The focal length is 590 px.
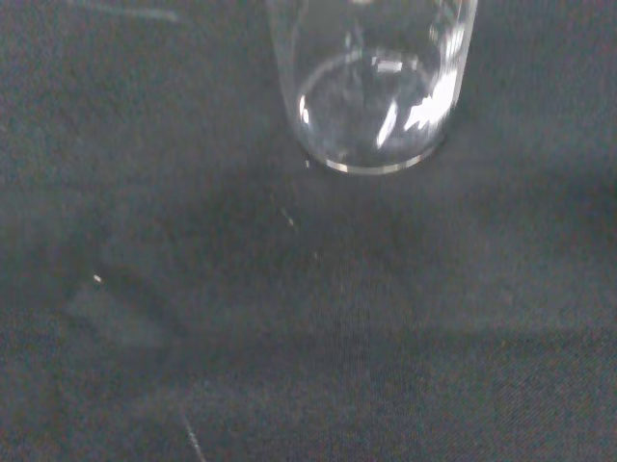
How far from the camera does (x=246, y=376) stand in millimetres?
182

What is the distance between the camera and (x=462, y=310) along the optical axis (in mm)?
186

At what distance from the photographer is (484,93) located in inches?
8.84

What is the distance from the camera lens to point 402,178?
0.690ft

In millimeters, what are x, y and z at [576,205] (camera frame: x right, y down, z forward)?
(89, -9, 199)

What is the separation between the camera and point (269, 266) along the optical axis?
0.650 feet

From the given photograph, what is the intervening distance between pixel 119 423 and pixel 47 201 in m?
0.089

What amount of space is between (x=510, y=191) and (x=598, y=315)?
4.9 cm

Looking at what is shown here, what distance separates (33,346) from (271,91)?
126 mm

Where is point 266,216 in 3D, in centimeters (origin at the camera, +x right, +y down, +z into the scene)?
(-1.6, -0.6, 20.7)

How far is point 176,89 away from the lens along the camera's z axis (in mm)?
238

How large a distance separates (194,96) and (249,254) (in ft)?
0.248

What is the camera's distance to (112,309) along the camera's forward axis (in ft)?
0.642

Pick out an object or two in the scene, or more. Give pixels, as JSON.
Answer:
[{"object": "beaker", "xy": [372, 88]}]

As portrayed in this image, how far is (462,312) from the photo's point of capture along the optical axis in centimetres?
18.6
